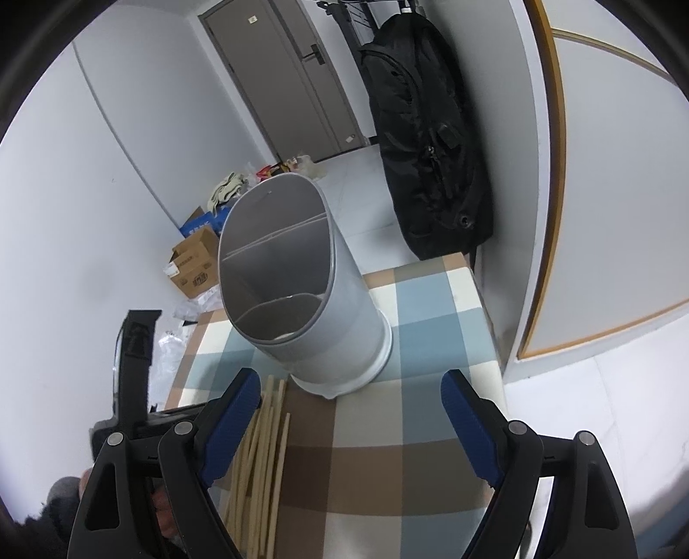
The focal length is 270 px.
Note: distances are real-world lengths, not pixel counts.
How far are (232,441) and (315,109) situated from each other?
2.508 meters

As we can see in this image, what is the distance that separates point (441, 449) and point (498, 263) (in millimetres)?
381

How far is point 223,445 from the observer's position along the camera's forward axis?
68 millimetres

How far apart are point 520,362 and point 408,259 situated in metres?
0.576

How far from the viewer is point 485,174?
0.358 metres

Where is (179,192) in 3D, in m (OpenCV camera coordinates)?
(-0.939, -0.513, 1.262)

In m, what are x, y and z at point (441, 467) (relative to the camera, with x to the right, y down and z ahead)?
(0.074, 0.142, 0.157)

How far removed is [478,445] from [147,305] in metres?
1.277

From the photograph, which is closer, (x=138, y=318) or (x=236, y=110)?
(x=138, y=318)

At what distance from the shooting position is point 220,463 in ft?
0.204

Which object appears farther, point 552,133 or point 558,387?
point 558,387

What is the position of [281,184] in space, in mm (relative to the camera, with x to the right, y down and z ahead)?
(-53, -80, 212)

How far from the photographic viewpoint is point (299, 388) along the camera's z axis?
265mm

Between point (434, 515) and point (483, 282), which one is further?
point (483, 282)

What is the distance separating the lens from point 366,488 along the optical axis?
166mm

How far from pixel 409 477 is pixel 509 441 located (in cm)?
14.5

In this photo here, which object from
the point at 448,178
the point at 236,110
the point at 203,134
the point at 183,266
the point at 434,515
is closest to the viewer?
the point at 434,515

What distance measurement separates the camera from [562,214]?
22.3cm

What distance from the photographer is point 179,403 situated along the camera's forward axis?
1.001ft

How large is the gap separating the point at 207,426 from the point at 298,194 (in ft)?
0.602

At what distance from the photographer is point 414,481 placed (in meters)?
0.157

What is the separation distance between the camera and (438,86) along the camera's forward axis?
270 millimetres

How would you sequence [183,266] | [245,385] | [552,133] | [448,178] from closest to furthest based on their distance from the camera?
[245,385], [552,133], [448,178], [183,266]
